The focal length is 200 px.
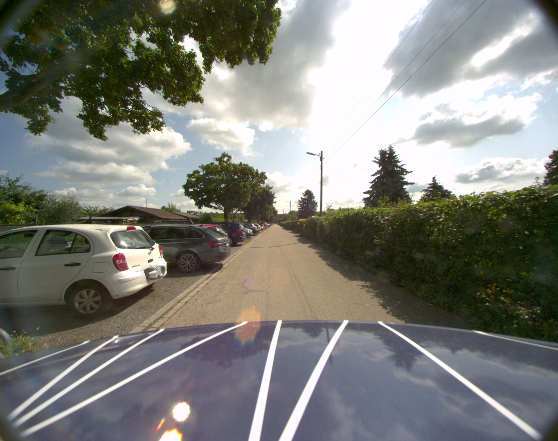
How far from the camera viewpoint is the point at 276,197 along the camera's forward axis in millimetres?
30065

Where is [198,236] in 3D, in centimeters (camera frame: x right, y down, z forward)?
(-258, 44, 618)

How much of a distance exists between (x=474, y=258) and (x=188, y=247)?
6553 millimetres

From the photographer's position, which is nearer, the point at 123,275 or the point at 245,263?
the point at 123,275

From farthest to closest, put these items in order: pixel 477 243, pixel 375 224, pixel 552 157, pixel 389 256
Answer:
pixel 552 157 > pixel 375 224 > pixel 389 256 > pixel 477 243

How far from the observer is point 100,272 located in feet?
10.3

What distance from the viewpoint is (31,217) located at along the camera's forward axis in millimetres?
8840

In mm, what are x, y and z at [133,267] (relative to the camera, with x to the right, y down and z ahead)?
(-2697, 813, 3600)

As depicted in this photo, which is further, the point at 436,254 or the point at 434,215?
the point at 434,215

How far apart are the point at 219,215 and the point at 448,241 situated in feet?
165

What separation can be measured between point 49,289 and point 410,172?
35.5m

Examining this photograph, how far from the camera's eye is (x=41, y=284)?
3040 mm

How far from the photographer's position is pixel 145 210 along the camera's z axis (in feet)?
62.2

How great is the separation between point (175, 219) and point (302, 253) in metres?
15.7

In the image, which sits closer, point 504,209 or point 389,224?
point 504,209

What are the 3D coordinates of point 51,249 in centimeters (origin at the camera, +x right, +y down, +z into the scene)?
(-401, 46, 343)

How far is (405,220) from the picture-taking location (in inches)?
166

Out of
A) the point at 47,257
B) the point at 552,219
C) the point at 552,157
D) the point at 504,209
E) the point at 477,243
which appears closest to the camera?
the point at 552,219

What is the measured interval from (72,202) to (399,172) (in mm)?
35479

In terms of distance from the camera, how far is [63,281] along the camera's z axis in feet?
10.0

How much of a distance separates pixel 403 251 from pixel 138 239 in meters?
5.78

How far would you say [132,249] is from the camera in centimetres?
444

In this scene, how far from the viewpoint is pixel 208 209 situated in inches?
559
